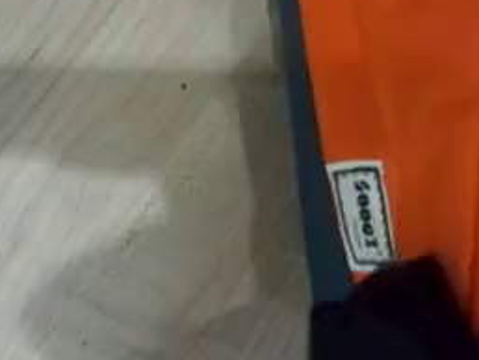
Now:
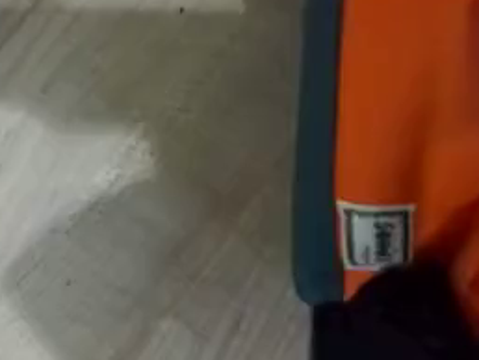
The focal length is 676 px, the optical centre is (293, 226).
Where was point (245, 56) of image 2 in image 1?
[244, 125]
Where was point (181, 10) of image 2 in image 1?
[183, 86]
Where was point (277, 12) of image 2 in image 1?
[272, 83]
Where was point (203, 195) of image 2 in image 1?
[209, 255]
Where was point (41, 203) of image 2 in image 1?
[58, 269]
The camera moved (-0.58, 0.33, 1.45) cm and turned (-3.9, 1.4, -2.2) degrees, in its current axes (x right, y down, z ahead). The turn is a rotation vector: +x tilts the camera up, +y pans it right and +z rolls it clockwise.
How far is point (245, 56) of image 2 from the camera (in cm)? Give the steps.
Match in image 1: (244, 125)
Lens distortion: small
Without the rotation = (244, 125) rotated by (3.9, -1.4, 2.2) degrees = (231, 75)
Shift in y = 75 − 56 = 19 px
Pixels from centre = 75 − 226 = -151 px
Depth = (focal length × move down − pixels from centre × move ahead) / shift = (676 × 0.33 − (-151) × 1.45) / 19 = (223.08 − (-218.95)) / 19 = 442.03 / 19 = 23.3 cm
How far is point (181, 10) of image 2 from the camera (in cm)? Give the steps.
Match in image 1: (183, 86)
Lens distortion: small
Without the rotation = (183, 86) rotated by (3.9, -1.4, 2.2) degrees = (170, 32)
Shift in y = 32 − 10 = 22 px
Pixels from centre = 32 − 226 = -194 px
Depth = (focal length × move down − pixels from centre × move ahead) / shift = (676 × 0.33 − (-194) × 1.45) / 22 = (223.08 − (-281.3)) / 22 = 504.38 / 22 = 22.9 cm
